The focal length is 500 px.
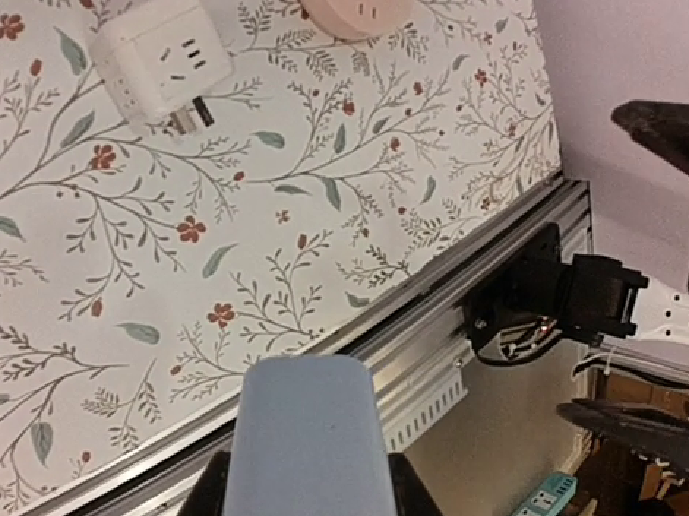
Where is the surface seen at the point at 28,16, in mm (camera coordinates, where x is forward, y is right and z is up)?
(218, -177, 134)

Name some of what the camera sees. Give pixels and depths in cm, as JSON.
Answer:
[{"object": "blue plug", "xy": [306, 462], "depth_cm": 7.1}, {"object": "white cube", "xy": [163, 60], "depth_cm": 22.2}]

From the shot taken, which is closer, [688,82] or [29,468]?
[29,468]

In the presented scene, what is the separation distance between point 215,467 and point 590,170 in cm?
69.5

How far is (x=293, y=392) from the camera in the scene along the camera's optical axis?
0.281ft

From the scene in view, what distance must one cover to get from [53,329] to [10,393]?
0.051 meters

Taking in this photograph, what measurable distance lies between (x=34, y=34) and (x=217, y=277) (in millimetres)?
194

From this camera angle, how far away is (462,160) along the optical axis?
467mm

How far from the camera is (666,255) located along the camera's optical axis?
625 millimetres

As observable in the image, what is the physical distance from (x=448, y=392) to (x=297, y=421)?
0.464 meters

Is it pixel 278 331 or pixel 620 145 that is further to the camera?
pixel 620 145

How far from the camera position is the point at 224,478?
8.1 centimetres

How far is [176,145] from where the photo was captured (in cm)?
29.1

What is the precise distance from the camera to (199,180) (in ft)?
1.002

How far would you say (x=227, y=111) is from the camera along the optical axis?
309mm

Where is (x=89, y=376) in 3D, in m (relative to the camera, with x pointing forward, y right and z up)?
(0.279, -0.157, -0.077)

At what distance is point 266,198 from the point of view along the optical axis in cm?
33.9

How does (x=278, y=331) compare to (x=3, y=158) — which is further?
(x=278, y=331)
